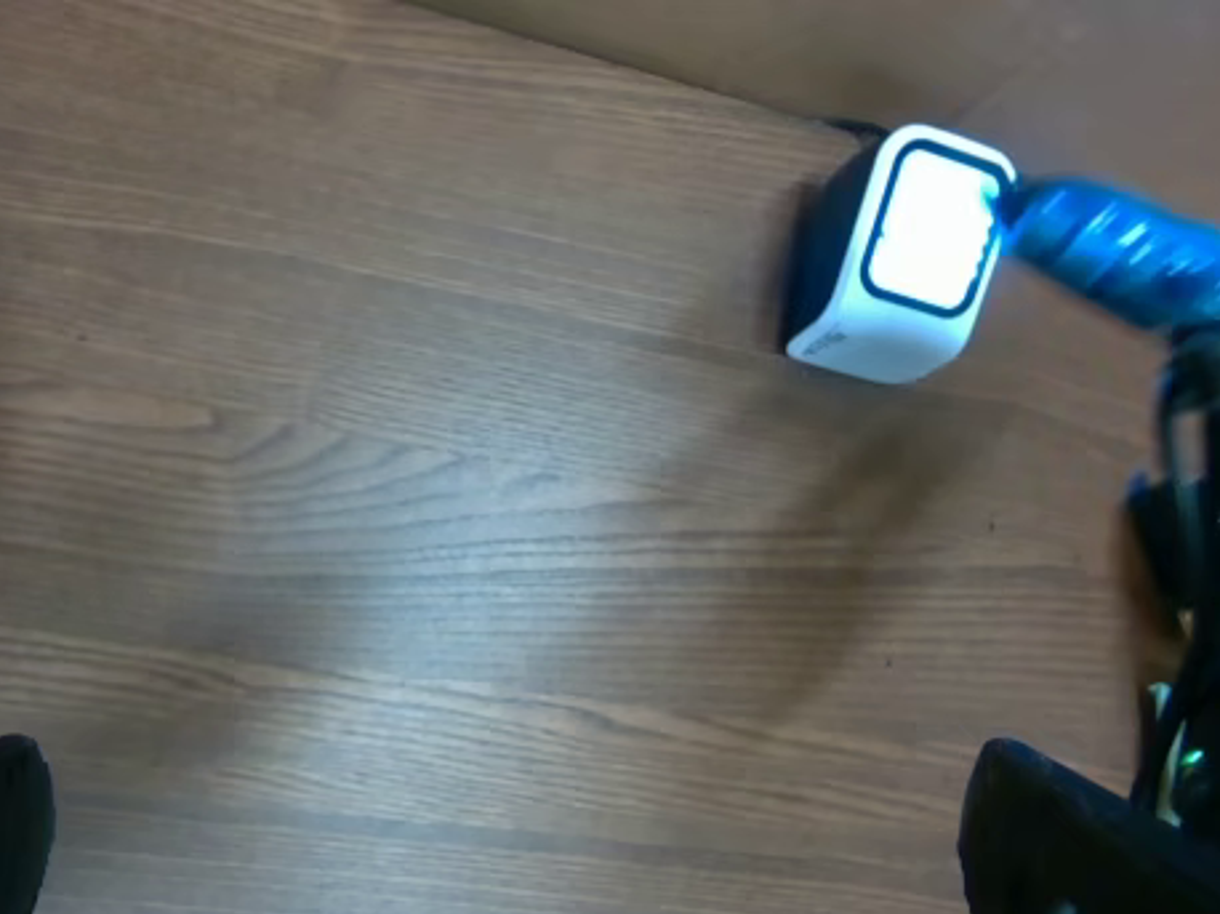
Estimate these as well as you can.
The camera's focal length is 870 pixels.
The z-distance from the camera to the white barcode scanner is 460 mm.
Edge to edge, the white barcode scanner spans 112 mm.
